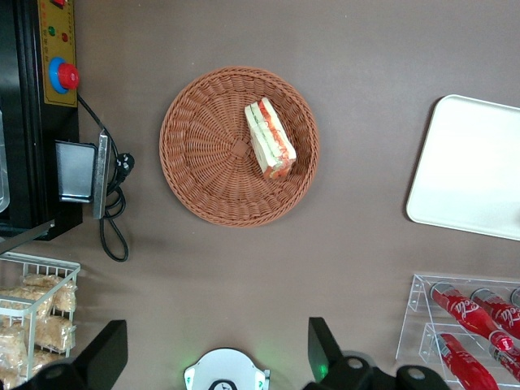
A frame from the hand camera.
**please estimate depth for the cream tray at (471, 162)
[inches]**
Roughly 25.6 in.

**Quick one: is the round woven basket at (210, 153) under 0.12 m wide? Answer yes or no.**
No.

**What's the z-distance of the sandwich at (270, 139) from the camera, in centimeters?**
53.4 cm.

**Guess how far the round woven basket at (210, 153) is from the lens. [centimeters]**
Maybe 61.6 cm.

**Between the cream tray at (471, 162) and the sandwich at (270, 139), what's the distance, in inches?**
Close to 17.2 in.

